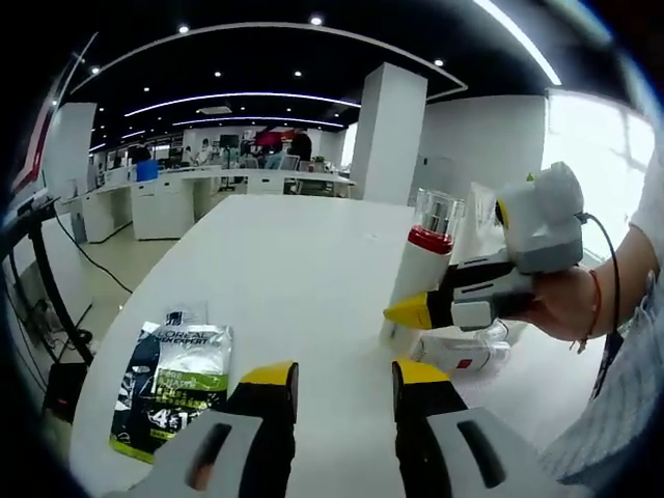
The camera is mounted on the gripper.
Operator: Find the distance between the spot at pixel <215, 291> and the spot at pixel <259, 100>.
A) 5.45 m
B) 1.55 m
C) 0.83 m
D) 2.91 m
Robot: A) 5.45 m
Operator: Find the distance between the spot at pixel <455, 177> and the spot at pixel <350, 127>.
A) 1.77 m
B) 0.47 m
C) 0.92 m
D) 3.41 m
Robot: D) 3.41 m
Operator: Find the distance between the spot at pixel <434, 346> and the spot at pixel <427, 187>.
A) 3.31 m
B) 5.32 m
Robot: A) 3.31 m
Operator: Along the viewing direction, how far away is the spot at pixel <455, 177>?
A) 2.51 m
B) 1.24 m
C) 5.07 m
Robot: A) 2.51 m
